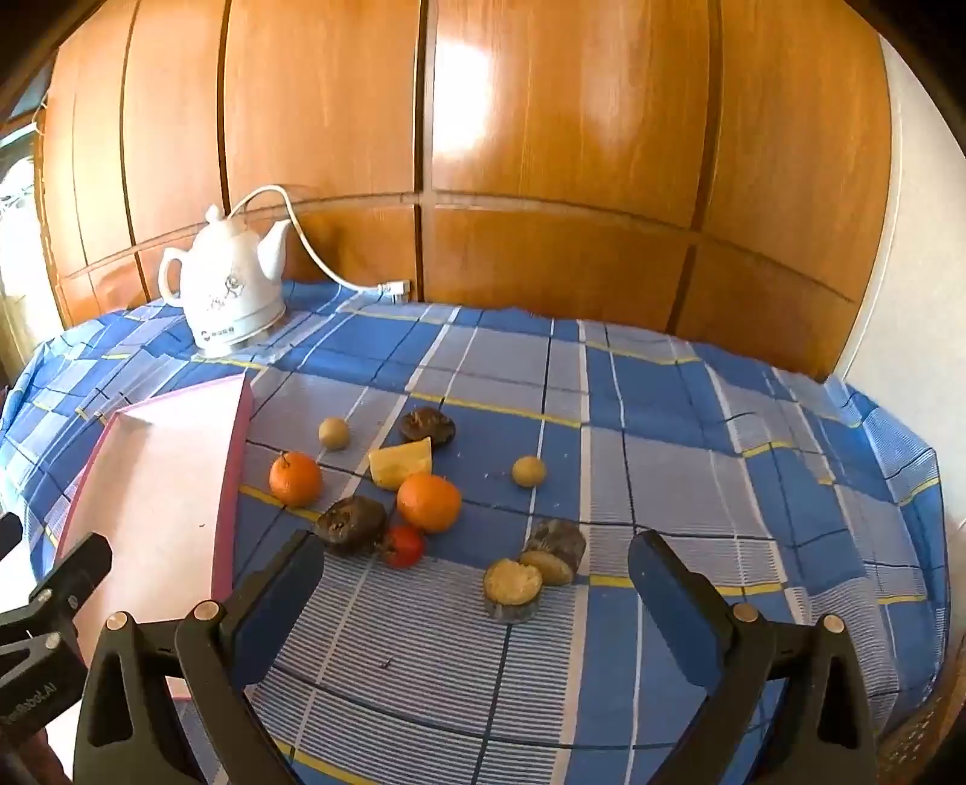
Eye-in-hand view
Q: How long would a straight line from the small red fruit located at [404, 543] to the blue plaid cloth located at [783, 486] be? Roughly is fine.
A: Approx. 340 millimetres
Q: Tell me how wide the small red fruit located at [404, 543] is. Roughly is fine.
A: Approx. 25 millimetres
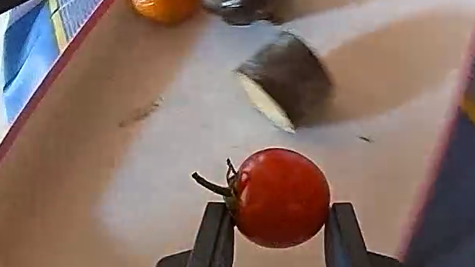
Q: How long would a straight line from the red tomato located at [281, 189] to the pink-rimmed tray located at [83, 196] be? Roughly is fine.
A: Approx. 143 millimetres
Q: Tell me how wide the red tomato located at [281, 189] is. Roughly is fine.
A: Approx. 24 millimetres
